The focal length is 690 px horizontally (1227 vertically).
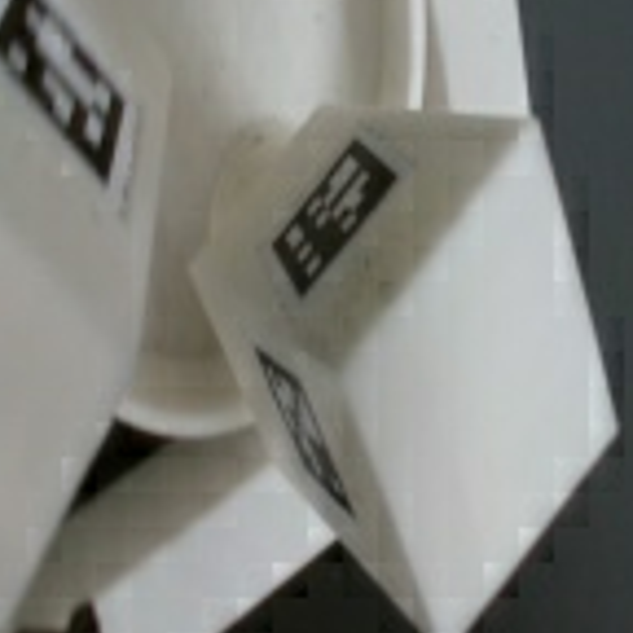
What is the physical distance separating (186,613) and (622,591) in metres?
0.17

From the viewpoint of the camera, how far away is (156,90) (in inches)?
5.49

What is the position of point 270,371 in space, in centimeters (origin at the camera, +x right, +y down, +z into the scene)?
(-0.9, 0.6, 13.0)

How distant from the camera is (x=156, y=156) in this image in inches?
4.98

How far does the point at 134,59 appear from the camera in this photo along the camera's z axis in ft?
0.45

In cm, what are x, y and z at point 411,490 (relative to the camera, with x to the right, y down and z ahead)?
(1.4, 1.5, 10.3)

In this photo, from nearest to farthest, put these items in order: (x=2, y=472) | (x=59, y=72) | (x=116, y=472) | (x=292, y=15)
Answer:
(x=2, y=472) → (x=59, y=72) → (x=292, y=15) → (x=116, y=472)

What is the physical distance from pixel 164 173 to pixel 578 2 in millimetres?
124

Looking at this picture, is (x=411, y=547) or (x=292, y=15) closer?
(x=411, y=547)

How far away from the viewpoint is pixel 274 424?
0.483ft

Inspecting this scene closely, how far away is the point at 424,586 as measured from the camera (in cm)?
10.7

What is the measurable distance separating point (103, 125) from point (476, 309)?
0.06 m

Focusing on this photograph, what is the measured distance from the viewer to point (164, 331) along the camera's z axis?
18.2 centimetres

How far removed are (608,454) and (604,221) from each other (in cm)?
5.1

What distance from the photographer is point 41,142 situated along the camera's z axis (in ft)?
0.33

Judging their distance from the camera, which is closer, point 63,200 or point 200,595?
point 63,200

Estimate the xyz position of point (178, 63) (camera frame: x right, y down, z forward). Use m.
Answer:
(-0.034, -0.035, 0.170)

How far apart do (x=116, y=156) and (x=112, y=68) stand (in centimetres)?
1.7

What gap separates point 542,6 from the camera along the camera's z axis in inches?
7.94

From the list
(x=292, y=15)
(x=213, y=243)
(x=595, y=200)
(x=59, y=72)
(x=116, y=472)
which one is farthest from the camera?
(x=595, y=200)

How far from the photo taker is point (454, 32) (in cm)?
16.4

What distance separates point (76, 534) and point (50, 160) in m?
0.10
